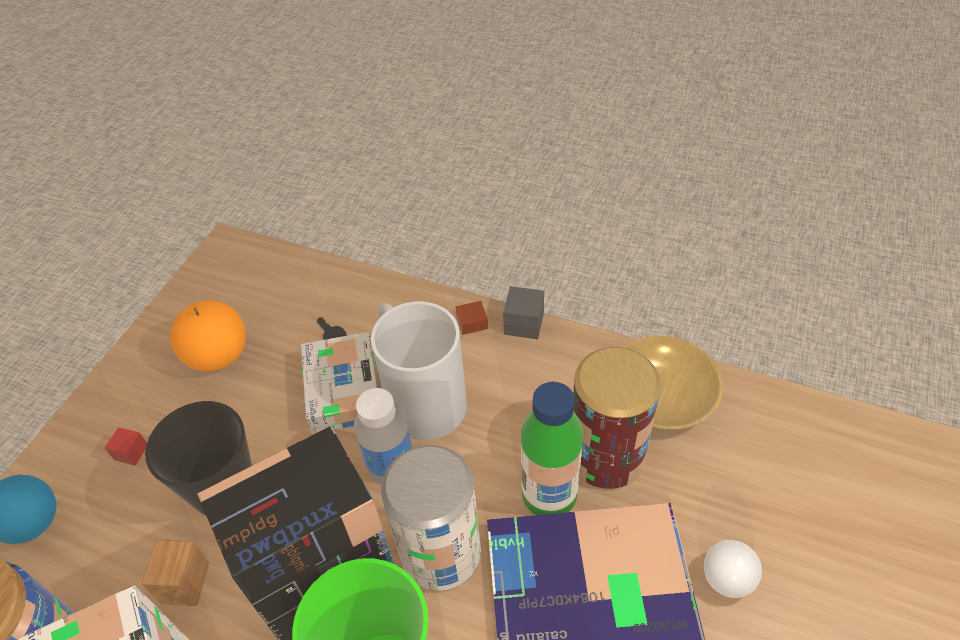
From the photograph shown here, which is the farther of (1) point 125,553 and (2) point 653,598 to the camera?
(1) point 125,553

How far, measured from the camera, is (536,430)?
0.595 meters

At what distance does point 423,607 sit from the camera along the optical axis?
20.68 inches

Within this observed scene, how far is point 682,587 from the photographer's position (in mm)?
625

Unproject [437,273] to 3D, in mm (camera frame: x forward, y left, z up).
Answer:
(1824, 96, 105)

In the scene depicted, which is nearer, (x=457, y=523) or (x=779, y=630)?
(x=457, y=523)

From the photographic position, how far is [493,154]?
2.079m

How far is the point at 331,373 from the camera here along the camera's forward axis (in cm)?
75.2

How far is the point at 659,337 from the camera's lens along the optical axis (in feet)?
2.503

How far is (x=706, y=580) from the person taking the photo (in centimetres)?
64.0

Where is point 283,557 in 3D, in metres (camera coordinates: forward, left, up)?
(0.511, 0.124, -0.150)

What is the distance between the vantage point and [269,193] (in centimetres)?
202.3

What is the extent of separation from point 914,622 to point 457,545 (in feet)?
1.158

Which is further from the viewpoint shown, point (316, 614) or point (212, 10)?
point (212, 10)

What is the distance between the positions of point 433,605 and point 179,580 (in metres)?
0.195

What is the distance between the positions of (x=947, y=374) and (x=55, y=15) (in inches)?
108.22

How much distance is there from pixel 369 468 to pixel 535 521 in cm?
14.9
